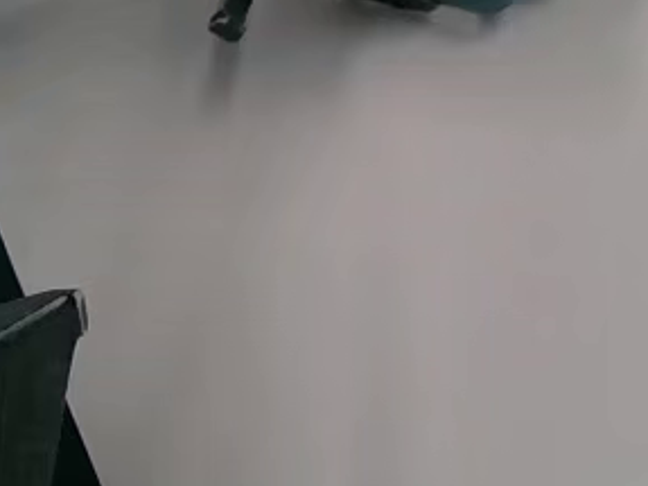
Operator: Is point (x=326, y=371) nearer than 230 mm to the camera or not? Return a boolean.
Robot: False
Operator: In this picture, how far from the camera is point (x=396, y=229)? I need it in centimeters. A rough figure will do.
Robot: 33 cm
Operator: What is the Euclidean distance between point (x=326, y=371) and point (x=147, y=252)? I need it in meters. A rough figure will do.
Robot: 0.09 m
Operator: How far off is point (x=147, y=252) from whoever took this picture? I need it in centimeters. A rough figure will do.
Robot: 35 cm
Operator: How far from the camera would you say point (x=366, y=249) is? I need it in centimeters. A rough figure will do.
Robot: 33 cm
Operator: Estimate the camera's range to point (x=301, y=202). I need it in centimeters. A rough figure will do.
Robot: 35 cm
